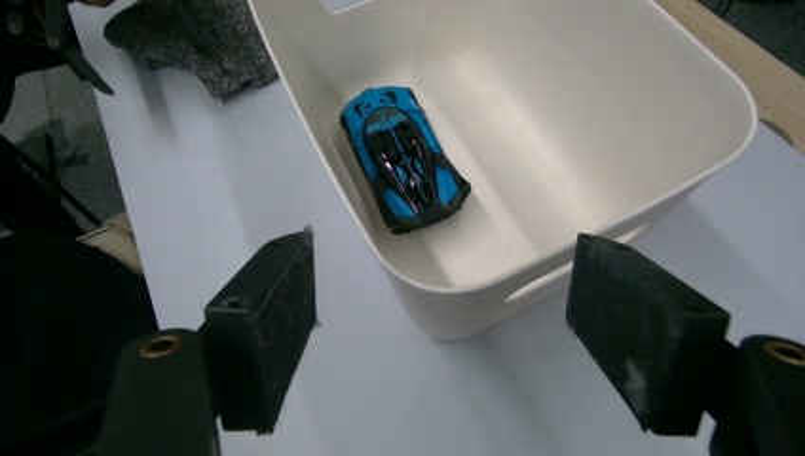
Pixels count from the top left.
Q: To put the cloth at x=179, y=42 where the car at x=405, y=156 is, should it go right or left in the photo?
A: Right.
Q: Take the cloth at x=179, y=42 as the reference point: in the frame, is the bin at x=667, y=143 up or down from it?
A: Down.
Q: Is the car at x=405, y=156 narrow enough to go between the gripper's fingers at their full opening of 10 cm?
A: Yes.
